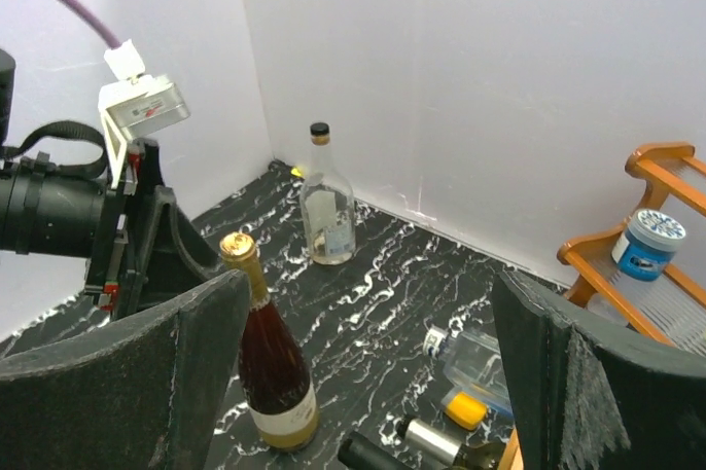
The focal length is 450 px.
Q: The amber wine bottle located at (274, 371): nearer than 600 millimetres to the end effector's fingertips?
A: yep
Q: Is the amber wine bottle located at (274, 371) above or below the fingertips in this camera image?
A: below
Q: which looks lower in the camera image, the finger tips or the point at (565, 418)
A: the point at (565, 418)
